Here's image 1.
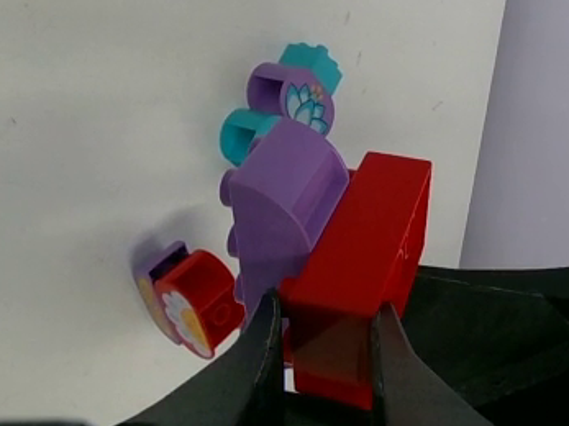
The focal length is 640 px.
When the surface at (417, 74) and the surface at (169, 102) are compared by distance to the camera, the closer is the surface at (169, 102).
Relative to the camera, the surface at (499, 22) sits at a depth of 699 millimeters.
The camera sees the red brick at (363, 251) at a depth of 148 millimeters.
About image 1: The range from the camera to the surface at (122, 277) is 401 millimeters.
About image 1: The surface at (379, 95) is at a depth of 559 millimeters.
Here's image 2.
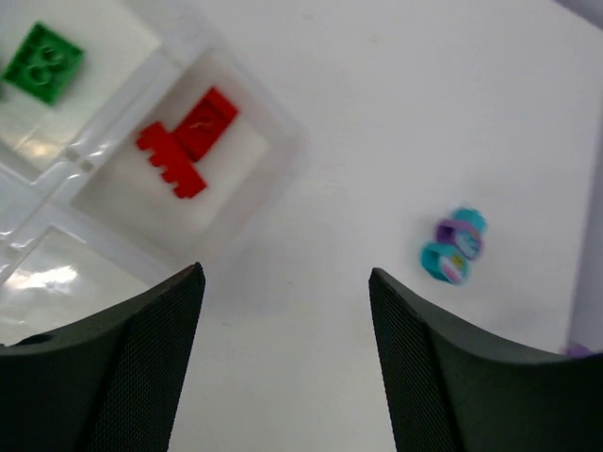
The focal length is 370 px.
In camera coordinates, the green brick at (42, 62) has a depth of 250 millimeters.
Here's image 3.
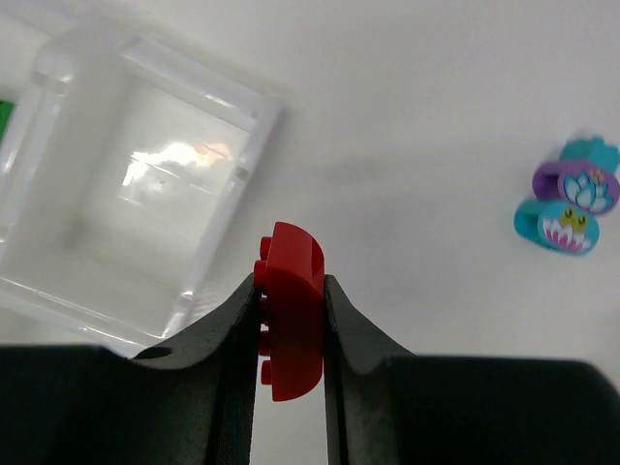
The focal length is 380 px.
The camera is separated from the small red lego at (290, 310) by 124 millimeters.
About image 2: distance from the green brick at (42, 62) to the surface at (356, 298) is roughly 364 millimeters
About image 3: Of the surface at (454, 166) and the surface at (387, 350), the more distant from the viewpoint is the surface at (454, 166).
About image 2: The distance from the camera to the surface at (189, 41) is 245 millimeters.
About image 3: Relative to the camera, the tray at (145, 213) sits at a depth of 299 millimeters.
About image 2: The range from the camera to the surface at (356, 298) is 436 millimeters.
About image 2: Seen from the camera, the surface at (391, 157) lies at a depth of 435 millimeters.
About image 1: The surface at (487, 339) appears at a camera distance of 191 millimeters.
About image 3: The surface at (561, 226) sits 319 millimeters from the camera.
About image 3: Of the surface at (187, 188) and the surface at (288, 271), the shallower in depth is the surface at (288, 271).
